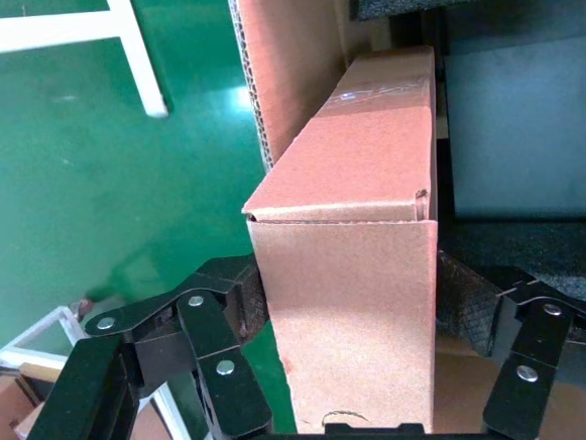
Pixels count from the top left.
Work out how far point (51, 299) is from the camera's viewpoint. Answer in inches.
74.1 in.

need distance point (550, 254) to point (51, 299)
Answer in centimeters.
197.6 cm.

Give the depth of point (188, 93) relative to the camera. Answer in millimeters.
1093 mm.

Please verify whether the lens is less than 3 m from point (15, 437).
Yes.

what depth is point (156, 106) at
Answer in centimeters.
113.3 cm.

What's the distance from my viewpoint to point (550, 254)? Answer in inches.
14.7 in.

